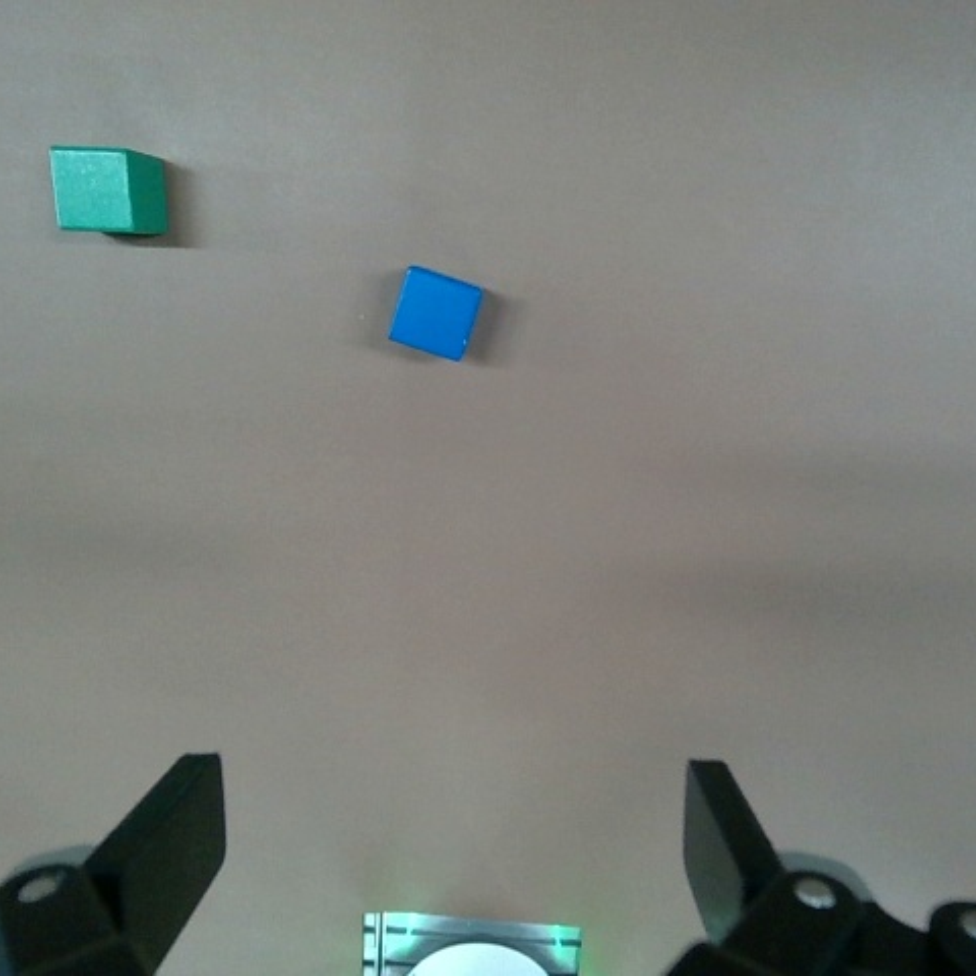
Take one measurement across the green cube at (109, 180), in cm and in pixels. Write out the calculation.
Actual size ≈ 5.1 cm
Edge pixels: (109, 147), (109, 232)
Size in the image = 232 − 147 = 85 px
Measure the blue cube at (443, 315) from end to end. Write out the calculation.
Actual size ≈ 5.0 cm
Edge pixels: (399, 302), (473, 324)
Size in the image = √((473 − 399)² + (324 − 302)²) = 77 px
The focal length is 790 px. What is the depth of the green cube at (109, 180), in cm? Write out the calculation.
Depth = focal length × actual size ÷ size in the image = 790 × 5.1 ÷ 85 = 47.4 cm
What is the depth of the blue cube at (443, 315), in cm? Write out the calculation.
Depth = focal length × actual size ÷ size in the image = 790 × 5.0 ÷ 77 = 51.3 cm
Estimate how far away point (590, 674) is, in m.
0.626
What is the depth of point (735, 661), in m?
0.621
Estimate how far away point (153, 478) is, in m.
0.589
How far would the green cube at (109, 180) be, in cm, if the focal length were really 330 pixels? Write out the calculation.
Depth = focal length × actual size ÷ size in the image = 330 × 5.1 ÷ 85 = 19.8 cm
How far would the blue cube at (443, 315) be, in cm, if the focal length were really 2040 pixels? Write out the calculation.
Depth = focal length × actual size ÷ size in the image = 2040 × 5.0 ÷ 77 = 132.5 cm
